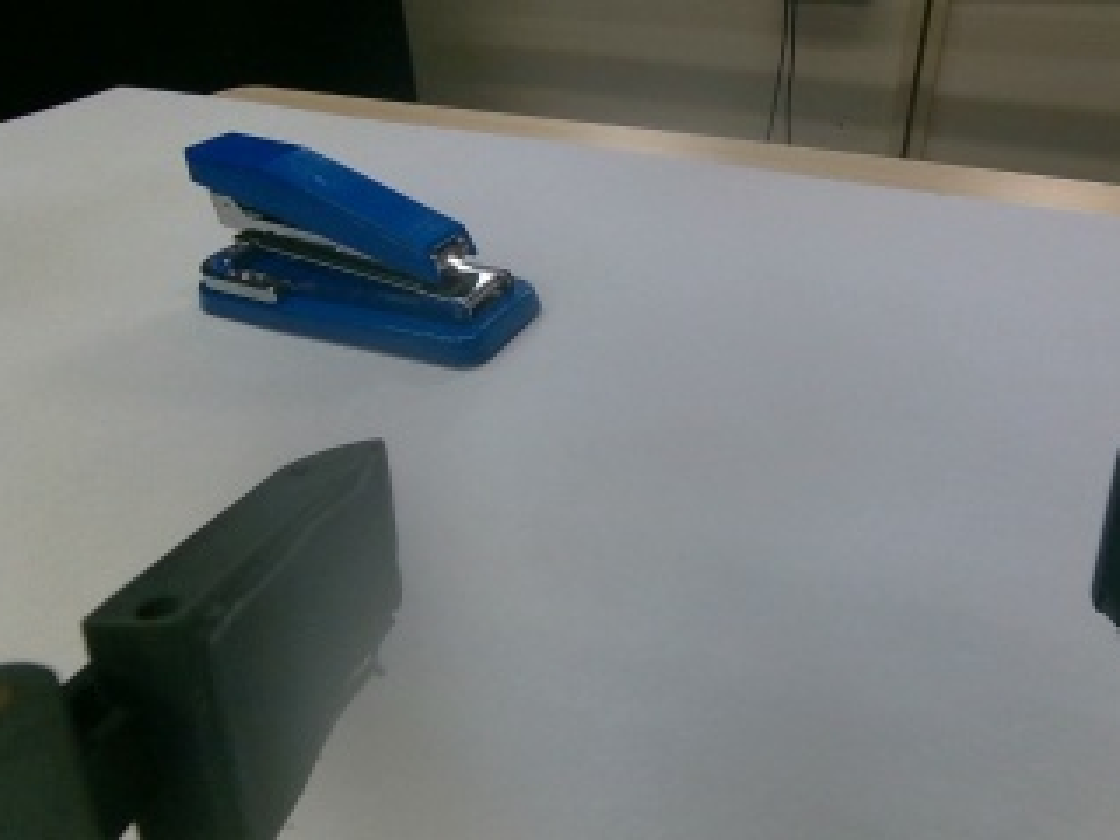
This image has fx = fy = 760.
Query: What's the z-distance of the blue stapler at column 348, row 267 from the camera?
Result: about 273 mm
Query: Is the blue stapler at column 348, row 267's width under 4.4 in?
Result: yes
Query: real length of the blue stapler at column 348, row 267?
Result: about 128 mm
